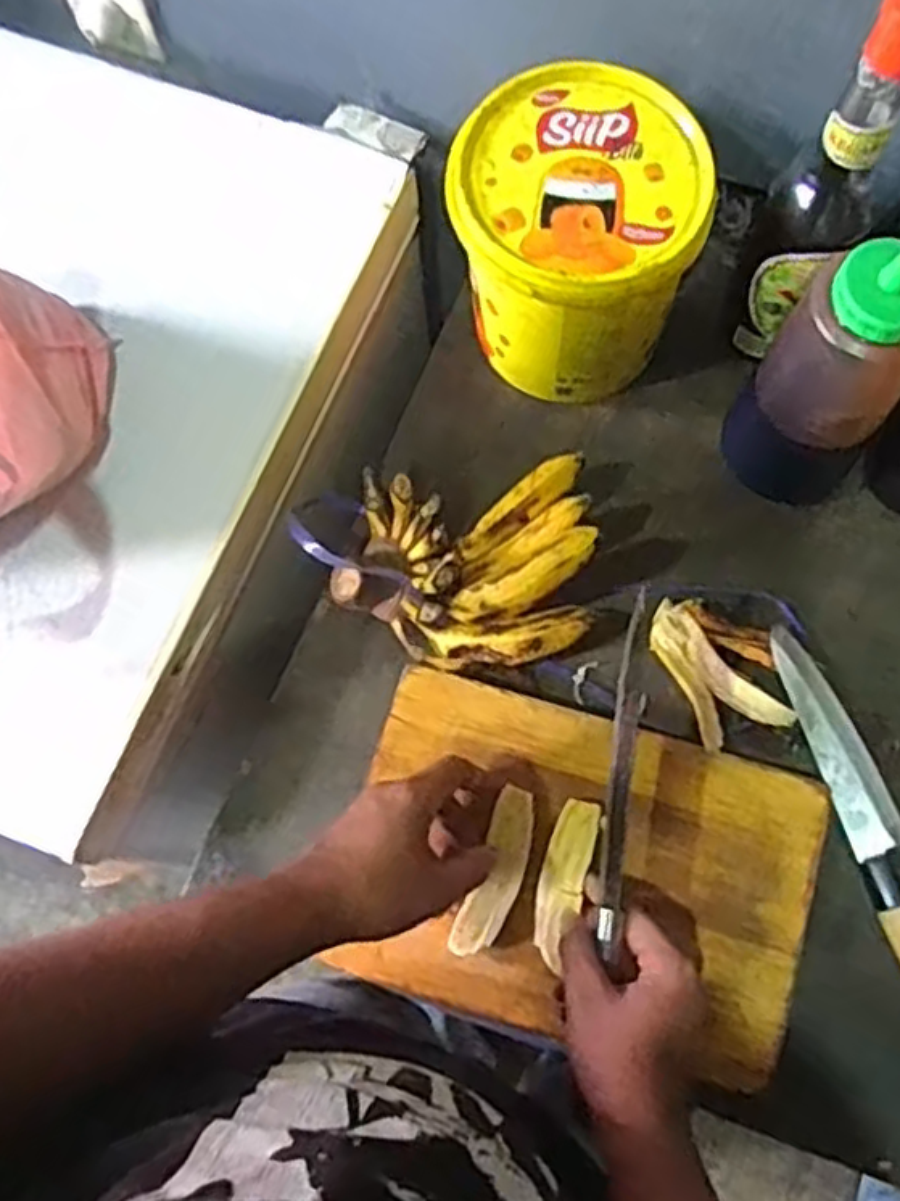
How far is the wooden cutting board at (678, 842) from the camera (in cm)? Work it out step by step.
Edge pixels: (367, 774), (811, 907)
Real size: about 30.0 cm
Size in the image = sqrt((811 - 367)^2 + (907 - 774)^2) = 463 px
Focal length: about 940 px
Depth = focal length * real size / size in the image = 940 * 30.0 / 463 = 60.9 cm
